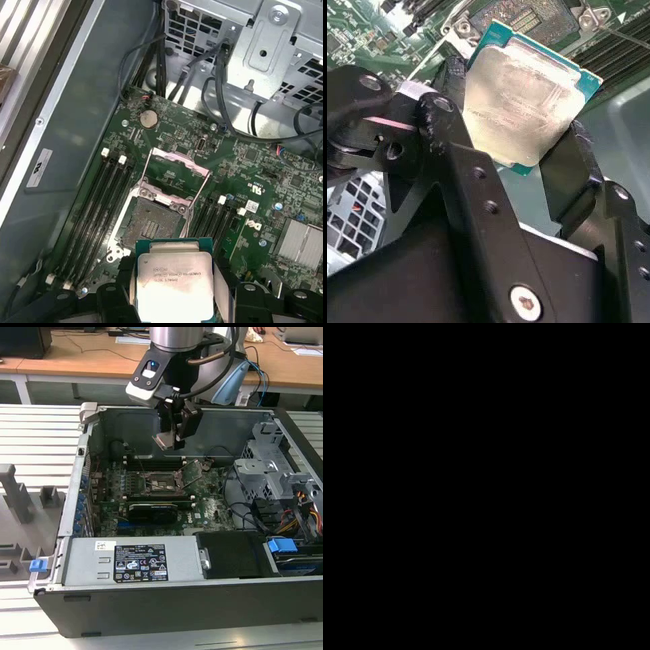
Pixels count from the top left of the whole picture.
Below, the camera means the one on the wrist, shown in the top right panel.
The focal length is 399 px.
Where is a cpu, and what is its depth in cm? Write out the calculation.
Position in the image: (522, 102)
Endpoints: (466, 72), (566, 129)
Span in the image = √((566 - 466)² + (129 - 72)²) = 115 px
True span ≈ 4.2 cm
Depth = focal length · true span / span in the image = 399 · 4.2 / 115 = 14.6 cm
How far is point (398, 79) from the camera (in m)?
0.304
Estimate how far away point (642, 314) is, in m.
0.073
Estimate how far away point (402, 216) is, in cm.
10.5
